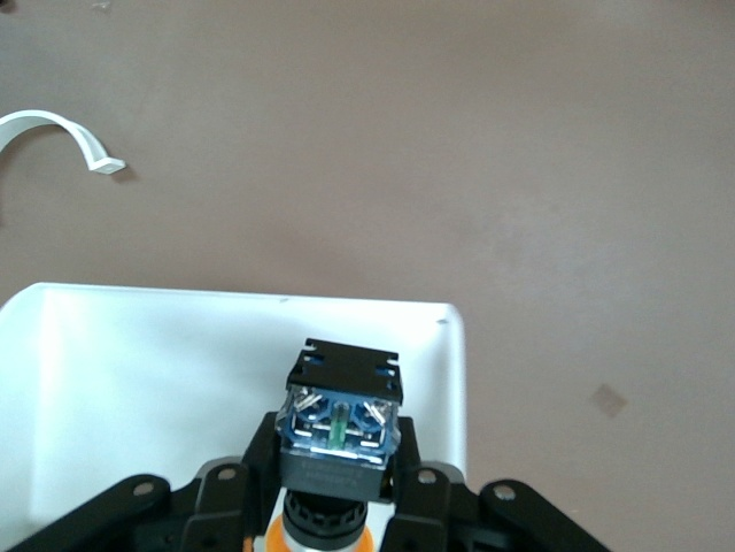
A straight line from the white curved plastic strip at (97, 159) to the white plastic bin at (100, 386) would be 315 millimeters long.
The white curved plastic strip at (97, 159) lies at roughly 491 millimeters from the camera.
